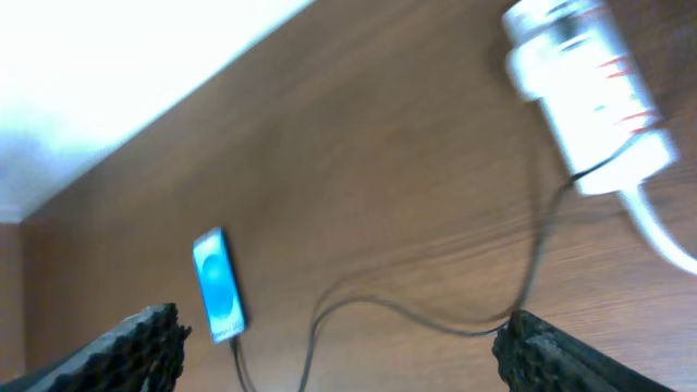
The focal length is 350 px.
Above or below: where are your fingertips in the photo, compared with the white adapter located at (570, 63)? Below.
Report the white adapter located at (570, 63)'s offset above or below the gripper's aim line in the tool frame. Up by 49 mm.
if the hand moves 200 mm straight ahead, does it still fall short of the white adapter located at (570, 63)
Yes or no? Yes.
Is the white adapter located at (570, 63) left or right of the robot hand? Right.
